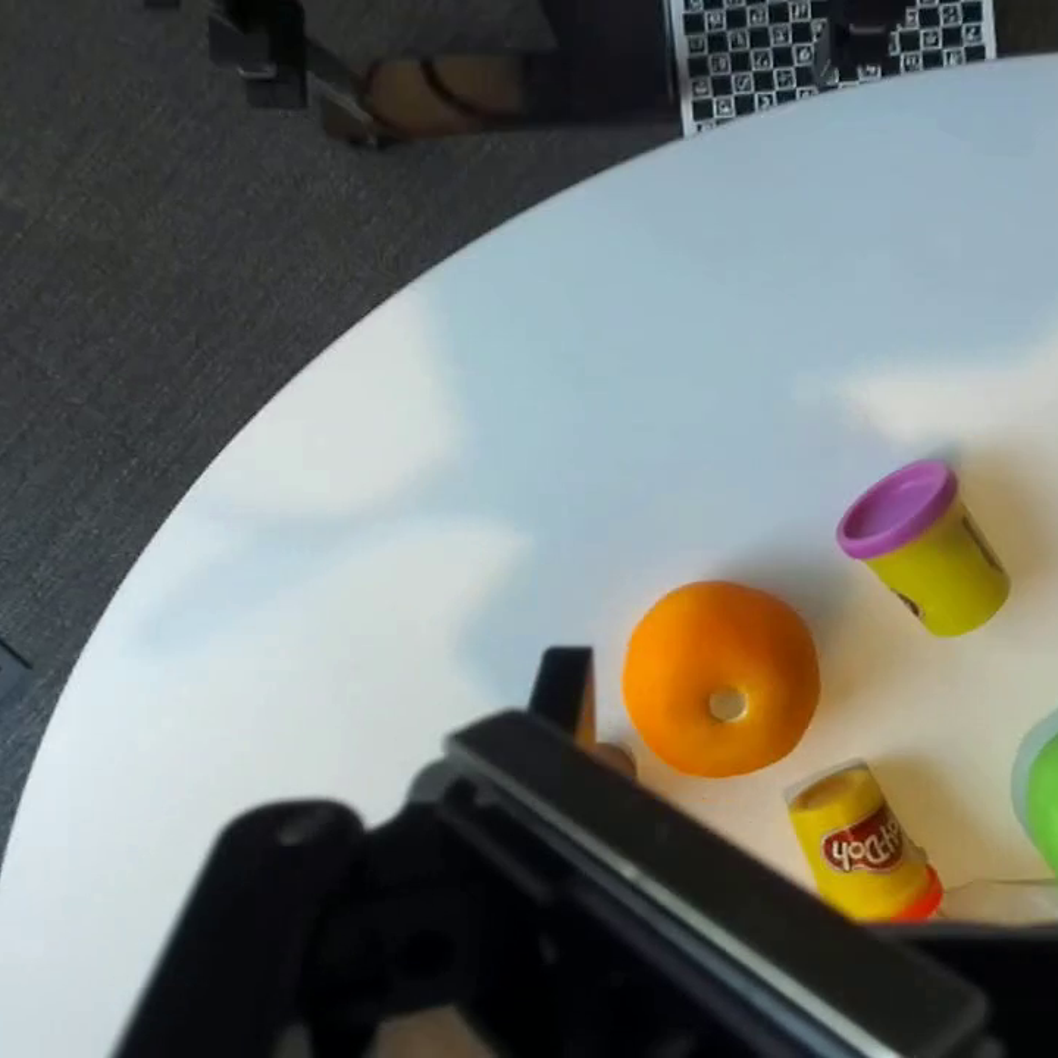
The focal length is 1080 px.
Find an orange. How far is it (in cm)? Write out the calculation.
Pixel: (720, 685)
Edges: (623, 679), (819, 679)
Apparent size = 819 - 623 = 196 px
Physical size ~ 7.4 cm
Depth = focal length * physical size / apparent size = 1080 * 7.4 / 196 = 40.8 cm
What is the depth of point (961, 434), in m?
0.43
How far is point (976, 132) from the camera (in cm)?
40.1
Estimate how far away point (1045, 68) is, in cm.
39.4
